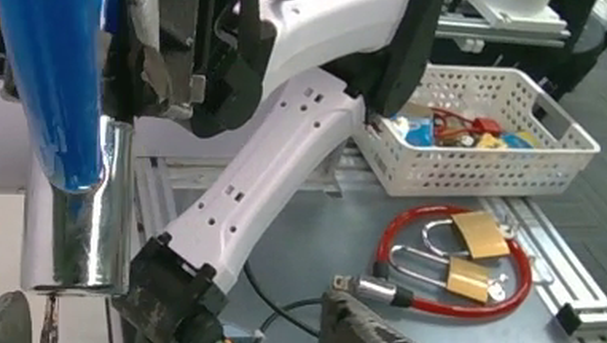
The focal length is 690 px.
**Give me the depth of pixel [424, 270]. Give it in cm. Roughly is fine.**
around 82 cm

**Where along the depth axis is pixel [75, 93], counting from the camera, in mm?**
around 100 mm

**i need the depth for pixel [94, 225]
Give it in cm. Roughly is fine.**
around 14 cm

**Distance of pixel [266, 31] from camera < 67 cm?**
yep

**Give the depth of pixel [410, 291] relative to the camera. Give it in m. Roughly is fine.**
around 0.76 m

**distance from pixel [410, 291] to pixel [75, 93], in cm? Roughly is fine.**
around 70 cm

